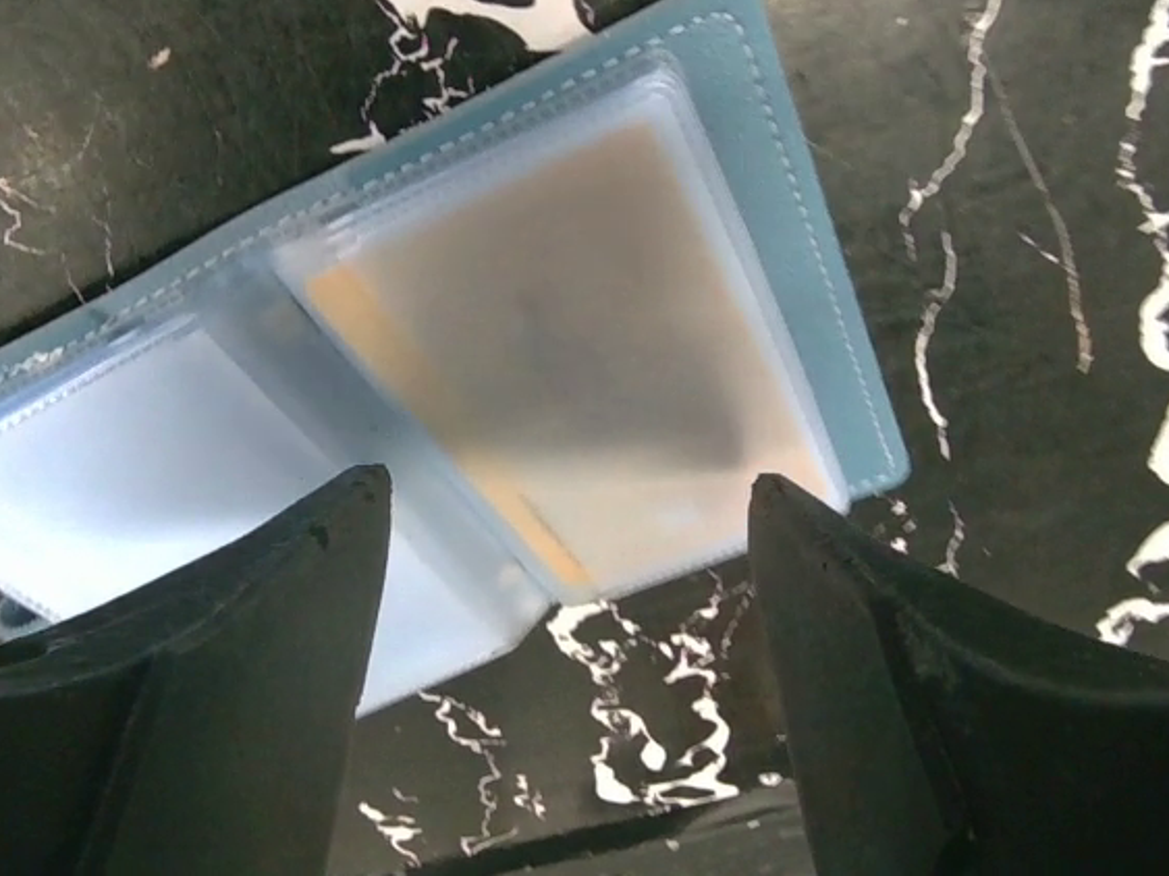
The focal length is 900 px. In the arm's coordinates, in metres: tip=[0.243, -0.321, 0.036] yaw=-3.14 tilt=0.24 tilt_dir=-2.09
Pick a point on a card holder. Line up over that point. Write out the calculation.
Card holder: pixel (530, 314)
Where the gripper would land: (559, 466)
Error right in the picture ≈ -0.004 m
Error up in the picture ≈ 0.031 m
Picture right, in the arm's axes = (cos(yaw), sin(yaw)) = (cos(-3.14), sin(-3.14)) = (-1.000, -0.002)
Picture up, in the arm's axes = (-sin(yaw), cos(yaw)) = (0.002, -1.000)
Move = error right × picture right + error up × picture up = -0.004 × (-1.000, -0.002) + 0.031 × (0.002, -1.000) = (0.004, -0.031) m
Goal = tip + move = (0.243, -0.321) + (0.004, -0.031) = (0.247, -0.352) m
Distance to move = √(0.004² + (-0.031)²) = 0.031 m
Already lined up (within 0.02 m)? 0.031 ≥ 0.02, so no
